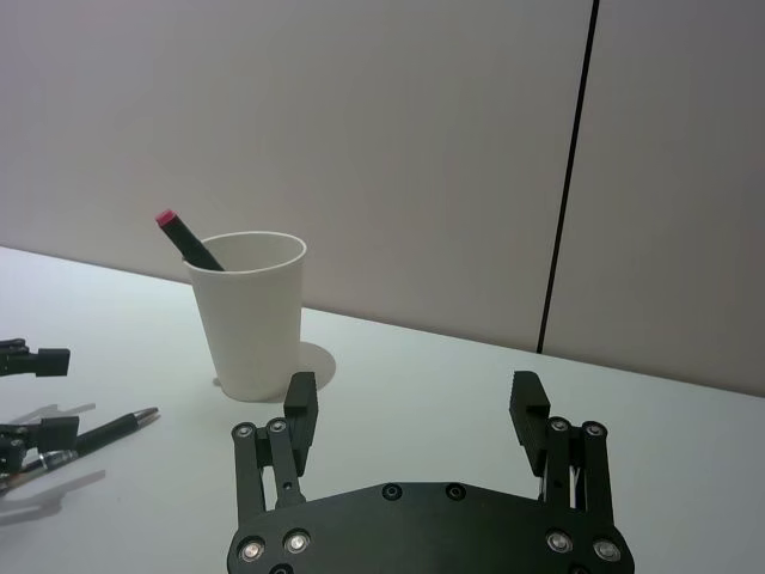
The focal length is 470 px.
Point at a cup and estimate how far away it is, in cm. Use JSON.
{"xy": [255, 317], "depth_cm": 32.1}
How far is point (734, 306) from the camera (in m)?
0.36
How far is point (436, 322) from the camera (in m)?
0.47
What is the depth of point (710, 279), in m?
0.36
